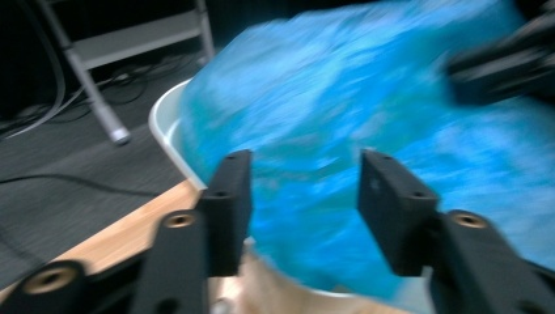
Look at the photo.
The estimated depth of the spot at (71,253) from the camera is 0.41m.
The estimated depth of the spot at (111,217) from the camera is 1.16m.
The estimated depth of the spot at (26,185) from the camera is 1.27m.
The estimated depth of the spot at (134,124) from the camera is 1.57m.
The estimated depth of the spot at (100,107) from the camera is 1.59m.
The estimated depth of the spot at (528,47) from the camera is 0.15m.
